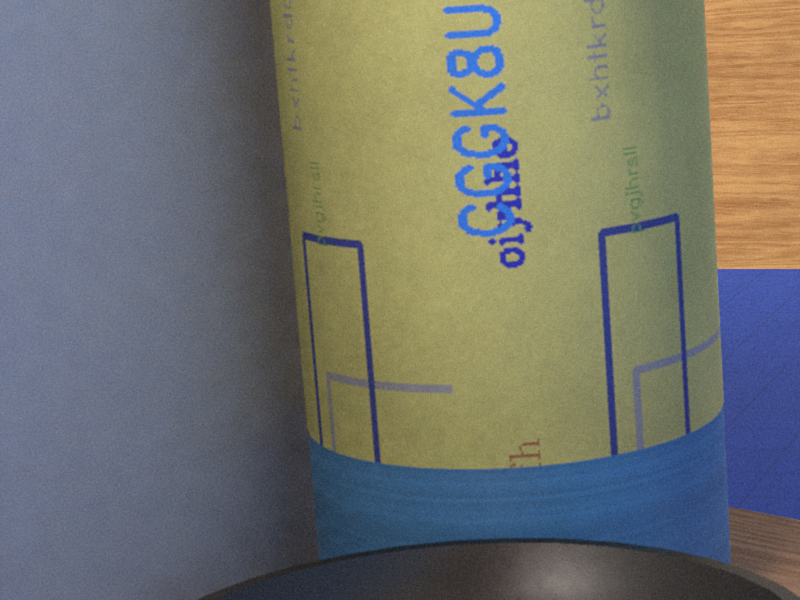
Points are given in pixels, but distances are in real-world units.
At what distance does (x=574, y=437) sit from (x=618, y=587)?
0.03 meters

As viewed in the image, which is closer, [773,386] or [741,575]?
[741,575]

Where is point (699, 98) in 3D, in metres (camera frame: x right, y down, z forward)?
(0.059, -0.040, 0.431)

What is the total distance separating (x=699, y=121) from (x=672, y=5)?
26 millimetres

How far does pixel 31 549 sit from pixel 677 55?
15.6cm

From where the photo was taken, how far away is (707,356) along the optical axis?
439mm

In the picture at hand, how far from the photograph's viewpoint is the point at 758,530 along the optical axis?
0.50 meters

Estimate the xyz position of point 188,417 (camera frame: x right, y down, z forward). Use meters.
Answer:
(-0.042, 0.023, 0.427)

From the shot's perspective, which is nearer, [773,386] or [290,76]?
[290,76]

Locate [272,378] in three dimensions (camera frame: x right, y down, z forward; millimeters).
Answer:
(-27, 17, 466)

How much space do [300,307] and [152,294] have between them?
4.3 cm

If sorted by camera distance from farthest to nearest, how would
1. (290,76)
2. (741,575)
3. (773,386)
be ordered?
(773,386)
(290,76)
(741,575)

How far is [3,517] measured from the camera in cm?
36.2

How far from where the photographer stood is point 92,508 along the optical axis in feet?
1.28

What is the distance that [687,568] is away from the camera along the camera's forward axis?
0.40m

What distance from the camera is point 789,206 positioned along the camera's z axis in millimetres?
1613

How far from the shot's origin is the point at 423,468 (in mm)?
424

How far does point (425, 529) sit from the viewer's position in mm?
427

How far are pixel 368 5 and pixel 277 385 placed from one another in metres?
0.10

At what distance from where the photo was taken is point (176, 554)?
42.2 centimetres

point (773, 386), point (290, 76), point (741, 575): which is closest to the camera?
point (741, 575)

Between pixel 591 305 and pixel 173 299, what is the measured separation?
0.08 meters
